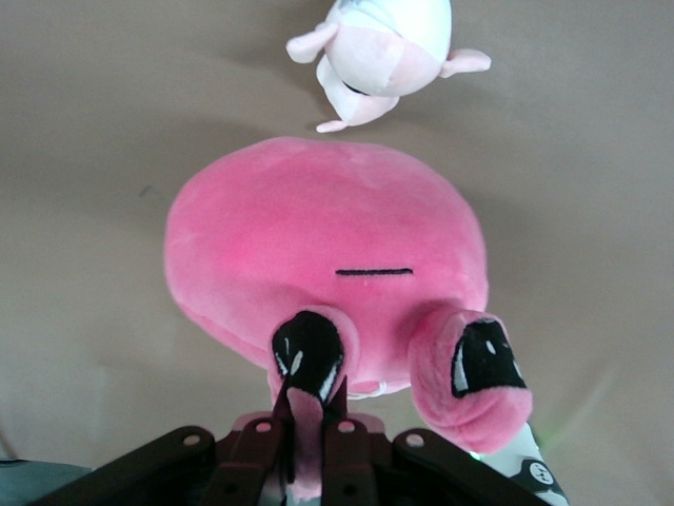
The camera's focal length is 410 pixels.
Where along the depth axis is the spot at (612, 382), counting from the camera?
A. 0.25 m
B. 0.72 m
C. 0.51 m
D. 0.36 m

B

Depth of the spot at (492, 489) from the viewer?
A. 0.02 m
B. 0.01 m
C. 0.09 m
D. 0.04 m

C

Next, the distance between the spot at (424, 181) and the spot at (147, 490).
A. 0.11 m
B. 0.17 m
C. 0.39 m
D. 0.25 m

B

Relative to the camera, is the spot at (147, 490) farther off than the spot at (204, 119)?
A. No
B. Yes

A

How far away does the spot at (424, 181) sit from the point where this was shot?
A. 0.42 m
B. 0.20 m

B

